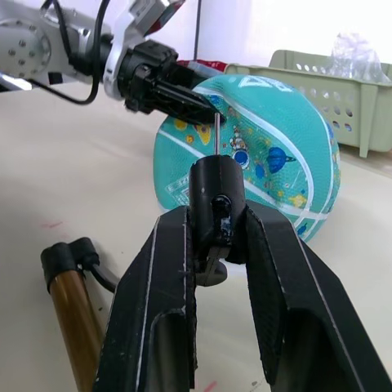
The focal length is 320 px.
Question: What's the camera depth reading for the spot at (x=273, y=214)?
Answer: The camera is 86 millimetres from the spot at (x=273, y=214).

Question: The spot at (x=301, y=163) closer than the spot at (x=187, y=91)? Yes or no?
Answer: Yes

Question: In this photo, does the spot at (x=249, y=123) lie less than 100 millimetres from the point the shot was taken from? Yes or no?
Answer: No

Question: What depth does the camera see the spot at (x=292, y=209) at?
Answer: The spot at (x=292, y=209) sits about 234 millimetres away.

Question: Depth-wise, which is further back, the spot at (x=192, y=27) or the spot at (x=161, y=193)?
Answer: The more distant is the spot at (x=192, y=27).

Question: how far the spot at (x=273, y=214) from the spot at (x=161, y=193)
Answer: Somewhere around 230 millimetres.

